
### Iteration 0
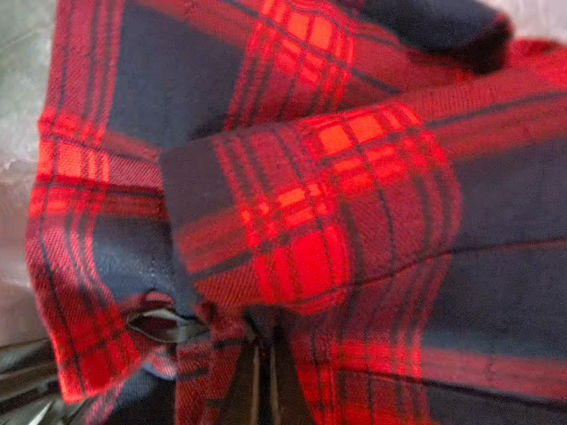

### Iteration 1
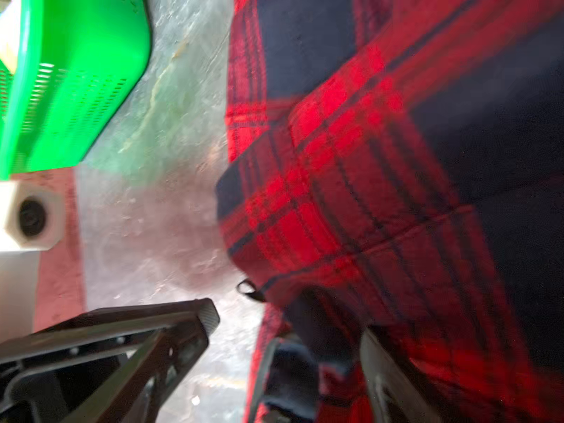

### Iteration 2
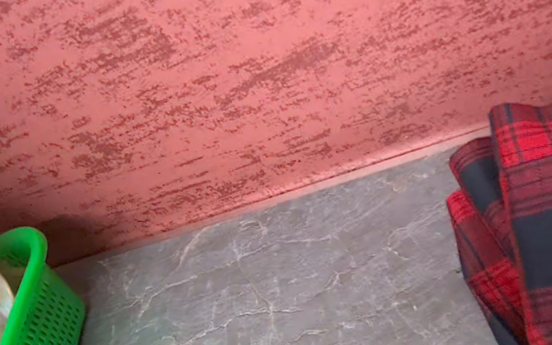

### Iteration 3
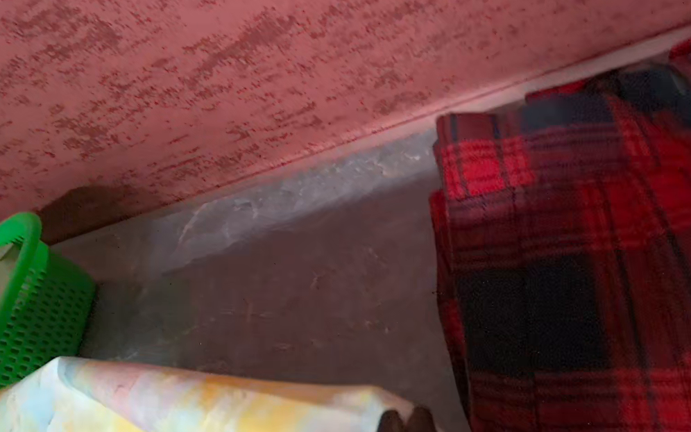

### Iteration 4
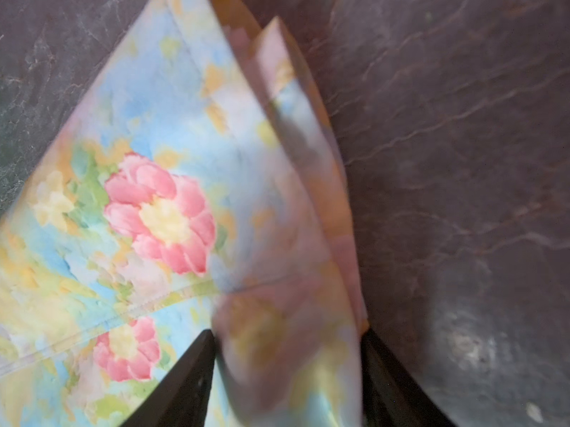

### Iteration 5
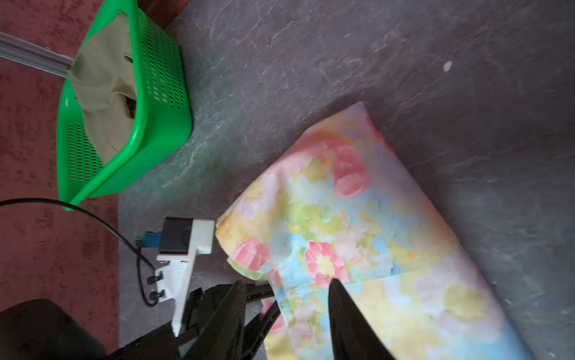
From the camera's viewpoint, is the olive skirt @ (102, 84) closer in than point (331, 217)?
Nope.
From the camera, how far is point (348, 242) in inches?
6.3 inches from the camera.
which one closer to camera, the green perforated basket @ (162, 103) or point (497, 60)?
Point (497, 60), I think.
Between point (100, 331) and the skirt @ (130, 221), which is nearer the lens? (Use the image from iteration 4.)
Closer: the skirt @ (130, 221)
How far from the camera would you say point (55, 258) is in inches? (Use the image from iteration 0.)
3.3 inches, roughly.
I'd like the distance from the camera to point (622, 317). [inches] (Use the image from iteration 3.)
6.7 inches from the camera.
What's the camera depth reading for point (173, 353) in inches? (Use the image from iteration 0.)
Looks like 4.1 inches.
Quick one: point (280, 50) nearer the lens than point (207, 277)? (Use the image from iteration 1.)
Yep.
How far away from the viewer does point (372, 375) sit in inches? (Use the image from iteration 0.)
Maybe 4.0 inches.
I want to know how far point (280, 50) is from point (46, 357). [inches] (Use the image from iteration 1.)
roughly 6.1 inches
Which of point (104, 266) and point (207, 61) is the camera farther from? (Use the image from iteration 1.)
Point (104, 266) is more distant.
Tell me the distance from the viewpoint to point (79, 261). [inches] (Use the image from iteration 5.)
Roughly 18.5 inches from the viewpoint.
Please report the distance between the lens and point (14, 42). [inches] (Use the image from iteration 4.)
That's 6.0 inches.
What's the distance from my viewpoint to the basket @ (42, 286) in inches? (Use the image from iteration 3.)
It's 20.1 inches away.
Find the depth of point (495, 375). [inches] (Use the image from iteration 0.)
About 4.0 inches from the camera.
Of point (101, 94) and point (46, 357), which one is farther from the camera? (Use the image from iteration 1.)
Looks like point (101, 94).
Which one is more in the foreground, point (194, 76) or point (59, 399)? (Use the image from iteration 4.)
Should be point (194, 76).
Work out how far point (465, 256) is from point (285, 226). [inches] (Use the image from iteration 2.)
It comes to 7.9 inches.
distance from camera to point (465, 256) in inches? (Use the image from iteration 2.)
13.3 inches.
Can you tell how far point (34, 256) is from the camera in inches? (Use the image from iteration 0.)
Its depth is about 3.2 inches.
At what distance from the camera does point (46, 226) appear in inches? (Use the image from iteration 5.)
17.2 inches, roughly.
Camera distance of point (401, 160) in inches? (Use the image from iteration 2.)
About 17.9 inches.
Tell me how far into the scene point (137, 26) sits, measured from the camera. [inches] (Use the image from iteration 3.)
Point (137, 26) sits about 14.1 inches away.
